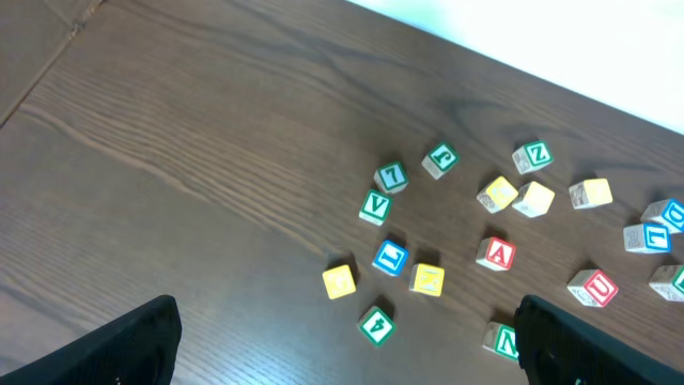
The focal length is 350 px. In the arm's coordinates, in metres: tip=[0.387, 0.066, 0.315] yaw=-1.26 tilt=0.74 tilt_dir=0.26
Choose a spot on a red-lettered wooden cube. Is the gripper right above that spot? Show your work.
Red-lettered wooden cube: at (592, 288)
Where the gripper would land: (329, 299)
Gap right in the picture ≈ 0.294 m
Gap up in the picture ≈ 0.014 m
Picture right, in the arm's axes = (cos(yaw), sin(yaw)) = (cos(-1.26), sin(-1.26)) = (0.306, -0.952)
Picture up, in the arm's axes = (-sin(yaw), cos(yaw)) = (0.952, 0.306)
Move = gap right × picture right + gap up × picture up = 0.294 × (0.306, -0.952) + 0.014 × (0.952, 0.306) = (0.103, -0.276) m
Goal = tip + move = (0.387, 0.066) + (0.103, -0.276) = (0.490, -0.210) m
Length of the move = √(0.103² + (-0.276)²) = 0.295 m
Lined up (within 0.02 m)? 0.295 ≥ 0.02, so no
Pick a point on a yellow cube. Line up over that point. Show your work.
Yellow cube: at (338, 278)
Where the gripper would land: (329, 299)
Gap right in the picture ≈ 0.009 m
Gap up in the picture ≈ 0.022 m
Picture right, in the arm's axes = (cos(yaw), sin(yaw)) = (cos(-1.26), sin(-1.26)) = (0.306, -0.952)
Picture up, in the arm's axes = (-sin(yaw), cos(yaw)) = (0.952, 0.306)
Move = gap right × picture right + gap up × picture up = 0.009 × (0.306, -0.952) + 0.022 × (0.952, 0.306) = (0.024, -0.002) m
Goal = tip + move = (0.387, 0.066) + (0.024, -0.002) = (0.411, 0.064) m
Length of the move = √(0.024² + (-0.002)²) = 0.024 m
Lined up before moving (within 0.02 m)? 0.024 ≥ 0.02, so no
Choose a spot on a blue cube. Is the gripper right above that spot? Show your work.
Blue cube: at (392, 255)
Where the gripper would land: (329, 299)
Gap right in the picture ≈ 0.069 m
Gap up in the picture ≈ 0.049 m
Picture right, in the arm's axes = (cos(yaw), sin(yaw)) = (cos(-1.26), sin(-1.26)) = (0.306, -0.952)
Picture up, in the arm's axes = (-sin(yaw), cos(yaw)) = (0.952, 0.306)
Move = gap right × picture right + gap up × picture up = 0.069 × (0.306, -0.952) + 0.049 × (0.952, 0.306) = (0.068, -0.051) m
Goal = tip + move = (0.387, 0.066) + (0.068, -0.051) = (0.455, 0.015) m
Length of the move = √(0.068² + (-0.051)²) = 0.085 m
Lined up (within 0.02 m)? 0.085 ≥ 0.02, so no
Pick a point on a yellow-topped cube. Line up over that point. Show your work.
Yellow-topped cube: at (497, 196)
Where the gripper would land: (329, 299)
Gap right in the picture ≈ 0.197 m
Gap up in the picture ≈ 0.119 m
Picture right, in the arm's axes = (cos(yaw), sin(yaw)) = (cos(-1.26), sin(-1.26)) = (0.306, -0.952)
Picture up, in the arm's axes = (-sin(yaw), cos(yaw)) = (0.952, 0.306)
Move = gap right × picture right + gap up × picture up = 0.197 × (0.306, -0.952) + 0.119 × (0.952, 0.306) = (0.174, -0.151) m
Goal = tip + move = (0.387, 0.066) + (0.174, -0.151) = (0.561, -0.085) m
Length of the move = √(0.174² + (-0.151)²) = 0.230 m
Lined up before moving (within 0.02 m)? 0.230 ≥ 0.02, so no
